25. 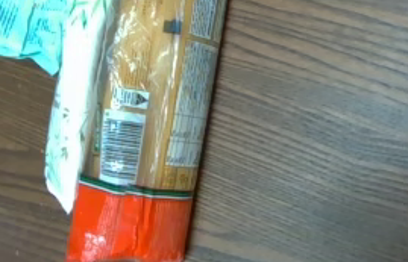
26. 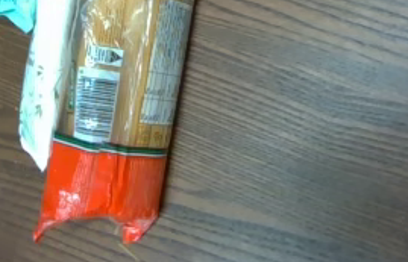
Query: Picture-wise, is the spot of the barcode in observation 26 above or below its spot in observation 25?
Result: above
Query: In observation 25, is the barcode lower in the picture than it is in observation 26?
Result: yes
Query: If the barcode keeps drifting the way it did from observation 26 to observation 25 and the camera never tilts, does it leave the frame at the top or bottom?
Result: bottom
